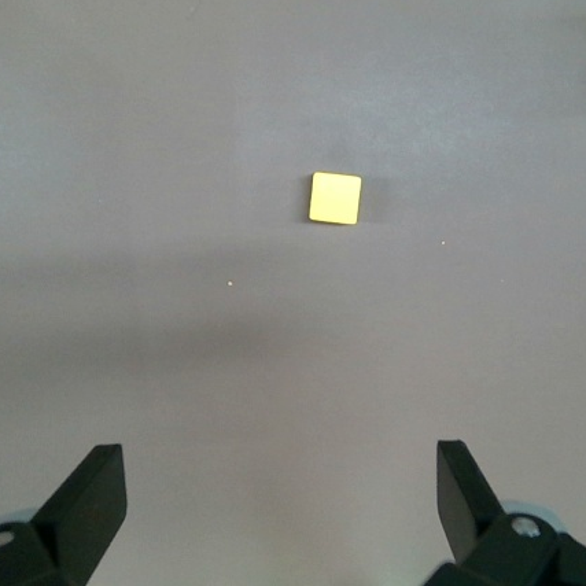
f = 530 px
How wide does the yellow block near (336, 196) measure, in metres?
0.05 m.
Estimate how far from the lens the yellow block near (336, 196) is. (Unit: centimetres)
56 cm.
